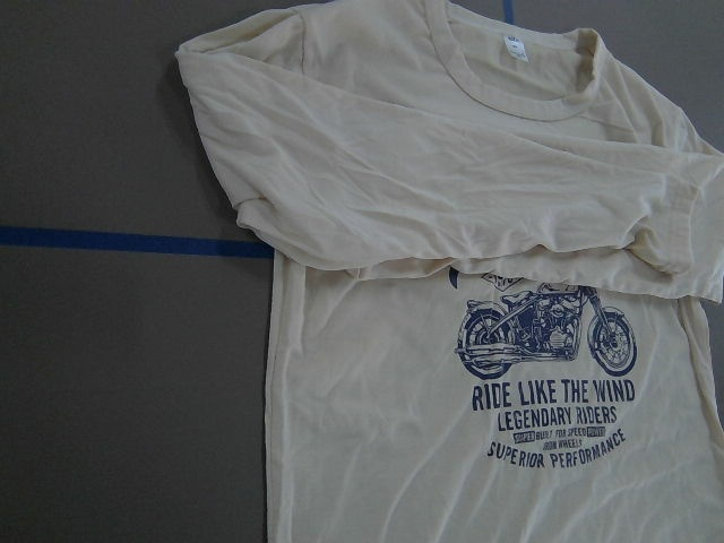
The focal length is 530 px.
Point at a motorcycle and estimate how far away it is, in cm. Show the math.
Location: (534, 327)
Opposite edges: (545, 283), (546, 360)
Span in pixels = √((546 - 545)² + (360 - 283)²) = 77 px
True span ≈ 5.9 cm
Distance from the camera = focal length × true span / span in pixels = 530 × 5.9 / 77 = 40.6 cm
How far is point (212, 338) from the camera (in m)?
0.301
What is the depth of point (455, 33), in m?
0.418
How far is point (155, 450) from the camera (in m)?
0.278
